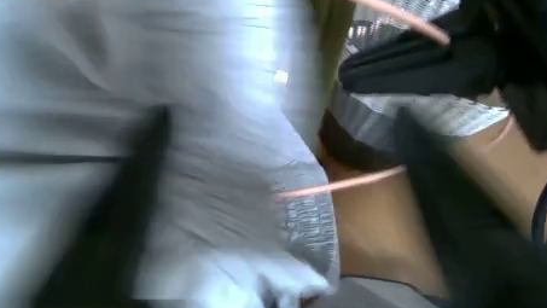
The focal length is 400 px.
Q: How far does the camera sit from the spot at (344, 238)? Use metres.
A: The spot at (344, 238) sits about 1.207 metres away.
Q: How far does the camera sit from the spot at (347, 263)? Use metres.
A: The spot at (347, 263) sits about 1.175 metres away.
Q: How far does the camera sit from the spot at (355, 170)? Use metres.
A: The spot at (355, 170) sits about 1.306 metres away.
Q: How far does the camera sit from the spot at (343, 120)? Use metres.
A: The spot at (343, 120) sits about 1.161 metres away.
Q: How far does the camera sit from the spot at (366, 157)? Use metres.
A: The spot at (366, 157) sits about 1.227 metres away.
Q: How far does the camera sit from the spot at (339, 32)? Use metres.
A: The spot at (339, 32) sits about 0.664 metres away.
